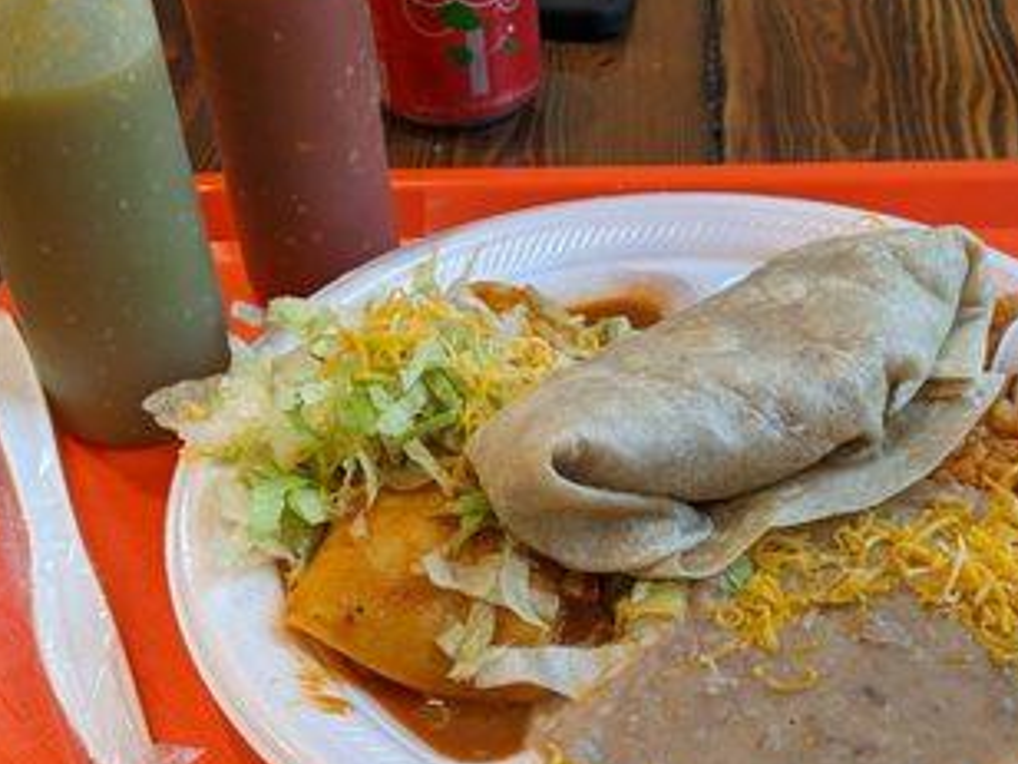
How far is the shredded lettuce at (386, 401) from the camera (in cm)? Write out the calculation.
Edges: (162, 427), (629, 320)
True size ≈ 12.2 cm
Size in the image = √((629 − 162)² + (427 − 320)²) = 479 px
Focal length ≈ 1360 px
Distance from the camera = focal length × true size ÷ size in the image = 1360 × 12.2 ÷ 479 = 34.6 cm
